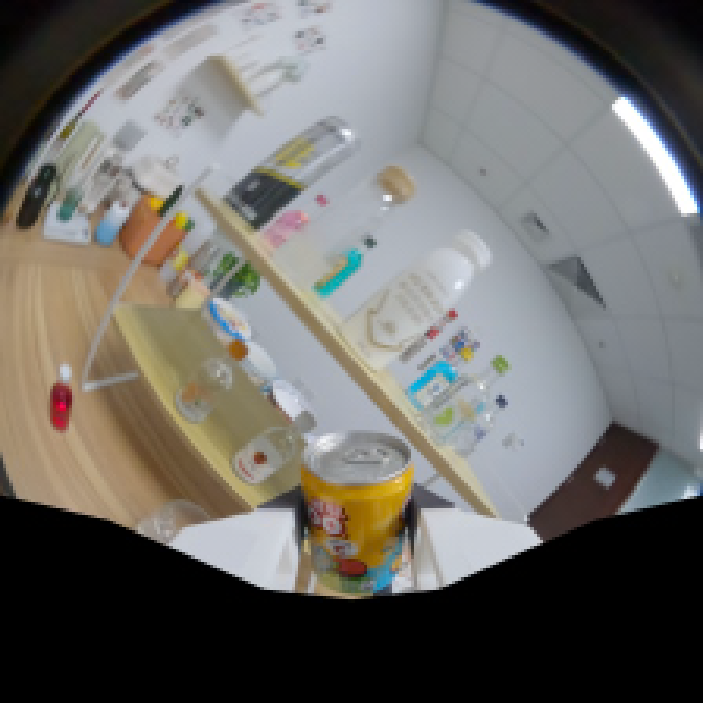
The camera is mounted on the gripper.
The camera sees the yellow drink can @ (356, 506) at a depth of 9 centimeters.
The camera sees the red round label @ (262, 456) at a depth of 23 centimeters.
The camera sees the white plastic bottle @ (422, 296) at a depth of 21 centimeters.
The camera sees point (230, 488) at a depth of 22 centimeters.
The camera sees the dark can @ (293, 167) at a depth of 20 centimeters.
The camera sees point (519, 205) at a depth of 156 centimeters.
